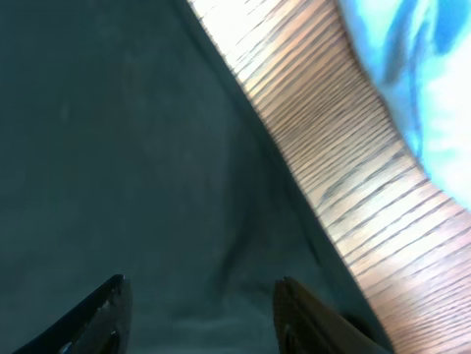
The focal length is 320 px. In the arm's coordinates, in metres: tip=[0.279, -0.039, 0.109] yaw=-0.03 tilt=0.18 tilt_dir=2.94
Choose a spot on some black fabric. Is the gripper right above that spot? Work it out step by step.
Black fabric: pixel (89, 167)
Spot straight below the gripper: (234, 161)
Gap right in the image ≈ -0.099 m
Gap up in the image ≈ -0.012 m
Image right, in the arm's axes = (cos(yaw), sin(yaw)) = (cos(-0.03), sin(-0.03)) = (1.000, -0.030)
Image up, in the arm's axes = (-sin(yaw), cos(yaw)) = (0.030, 1.000)
Move = gap right × image right + gap up × image up = -0.099 × (1.000, -0.030) + (-0.012) × (0.030, 1.000) = (-0.099, -0.009) m
New position = tip + move = (0.279, -0.039) + (-0.099, -0.009) = (0.180, -0.048) m
Length of the move = √((-0.099)² + (-0.009)²) = 0.099 m
Lined up (within 0.02 m)? 0.099 ≥ 0.02, so no
